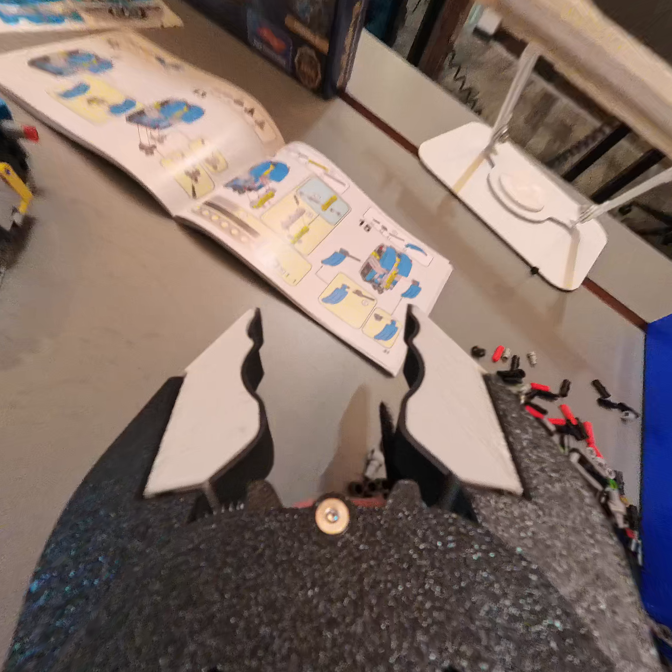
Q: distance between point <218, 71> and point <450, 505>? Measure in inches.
They're about 15 inches apart.
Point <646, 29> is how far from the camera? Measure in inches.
The camera is 7 inches from point <646, 29>.
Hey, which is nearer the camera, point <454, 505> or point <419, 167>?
Point <454, 505>.
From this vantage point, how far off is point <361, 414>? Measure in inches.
7 inches.
